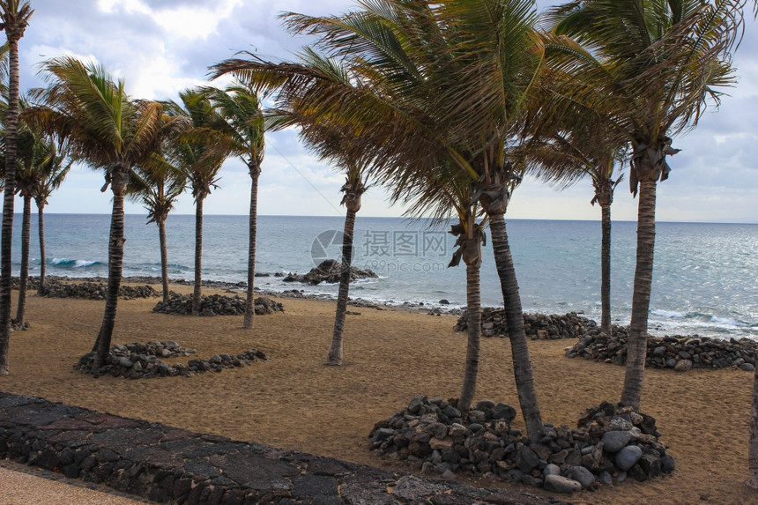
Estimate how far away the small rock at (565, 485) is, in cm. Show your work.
Edges: (543, 480), (582, 489)
Real size ≈ 38.9 cm
Apparent size = √((582 - 543)² + (489 - 480)²) = 40 px
Focal length ≈ 550 px
Distance from the camera = focal length × real size / apparent size = 550 × 38.9 / 40 = 534.9 cm
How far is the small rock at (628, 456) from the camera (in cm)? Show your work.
Edges: (616, 467), (639, 446)
Real size ≈ 31.8 cm
Apparent size = √((639 - 616)² + (467 - 446)²) = 31 px
Distance from the camera = focal length × real size / apparent size = 550 × 31.8 / 31 = 564.2 cm
